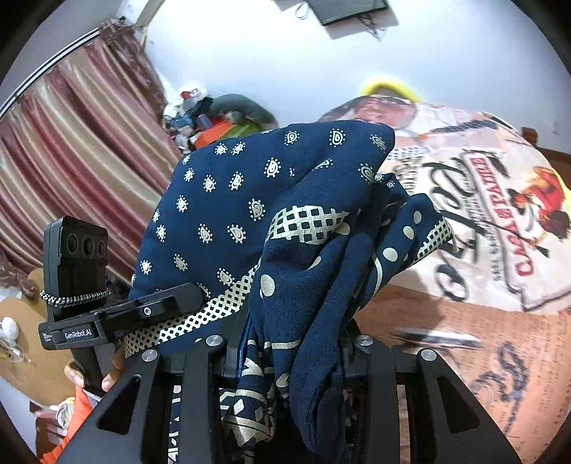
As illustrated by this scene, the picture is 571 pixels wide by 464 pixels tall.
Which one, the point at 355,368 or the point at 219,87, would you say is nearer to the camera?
the point at 355,368

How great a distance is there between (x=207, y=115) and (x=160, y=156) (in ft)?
1.736

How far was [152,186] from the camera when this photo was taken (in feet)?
4.833

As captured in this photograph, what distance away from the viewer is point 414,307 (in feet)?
0.787

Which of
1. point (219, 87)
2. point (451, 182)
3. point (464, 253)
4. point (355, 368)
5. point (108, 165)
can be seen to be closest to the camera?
point (355, 368)

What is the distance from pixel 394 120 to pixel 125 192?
1695 millimetres

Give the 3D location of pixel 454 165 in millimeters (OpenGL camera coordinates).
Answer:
(307, 139, -302)

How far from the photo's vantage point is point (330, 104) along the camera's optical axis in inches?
48.41

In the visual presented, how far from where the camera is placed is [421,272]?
0.857 feet

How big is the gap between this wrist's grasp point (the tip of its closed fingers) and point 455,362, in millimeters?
221

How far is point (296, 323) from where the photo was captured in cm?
6.8

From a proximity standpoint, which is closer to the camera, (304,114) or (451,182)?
(451,182)

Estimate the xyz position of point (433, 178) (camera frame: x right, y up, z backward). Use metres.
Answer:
(0.253, 0.109, -0.312)

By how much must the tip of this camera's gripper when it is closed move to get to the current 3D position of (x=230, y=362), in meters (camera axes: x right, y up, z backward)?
(-0.020, -0.003, 0.068)

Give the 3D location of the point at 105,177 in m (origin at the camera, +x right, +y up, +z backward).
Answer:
(-1.326, 0.460, -1.138)

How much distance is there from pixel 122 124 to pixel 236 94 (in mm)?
929

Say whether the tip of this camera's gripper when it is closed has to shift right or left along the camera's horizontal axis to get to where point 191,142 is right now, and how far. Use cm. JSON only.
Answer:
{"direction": "left", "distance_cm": 69.2}

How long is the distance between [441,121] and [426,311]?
19.05 inches

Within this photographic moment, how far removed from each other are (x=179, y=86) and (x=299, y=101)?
3.695 ft

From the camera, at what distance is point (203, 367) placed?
0.175 feet

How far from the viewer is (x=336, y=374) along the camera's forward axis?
0.060 metres

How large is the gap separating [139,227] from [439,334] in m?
1.768

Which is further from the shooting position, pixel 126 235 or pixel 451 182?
pixel 126 235

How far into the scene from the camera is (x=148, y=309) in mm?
106

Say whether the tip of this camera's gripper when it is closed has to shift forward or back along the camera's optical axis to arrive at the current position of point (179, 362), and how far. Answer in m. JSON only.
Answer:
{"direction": "back", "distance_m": 0.073}

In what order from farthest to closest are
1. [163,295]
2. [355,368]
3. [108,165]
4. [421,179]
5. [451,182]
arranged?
[108,165], [421,179], [451,182], [163,295], [355,368]

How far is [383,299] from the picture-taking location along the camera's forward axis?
26.7 cm
